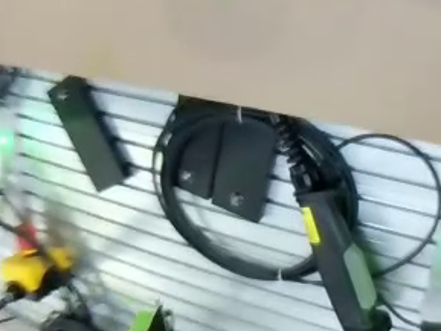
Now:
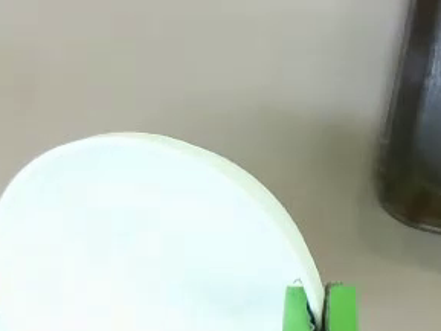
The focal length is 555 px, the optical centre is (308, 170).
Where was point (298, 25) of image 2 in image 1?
out of view
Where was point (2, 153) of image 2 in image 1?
out of view
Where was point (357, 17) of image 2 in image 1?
out of view
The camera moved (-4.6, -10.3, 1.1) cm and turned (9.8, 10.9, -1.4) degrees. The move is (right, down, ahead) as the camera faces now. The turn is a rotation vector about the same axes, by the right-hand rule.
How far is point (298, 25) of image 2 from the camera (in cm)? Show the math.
Match in image 1: out of view, so can't triangulate
Estimated depth ≈ 32.2 cm
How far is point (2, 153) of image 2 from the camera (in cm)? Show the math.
Match in image 1: out of view, so can't triangulate
Estimated depth ≈ 37.8 cm
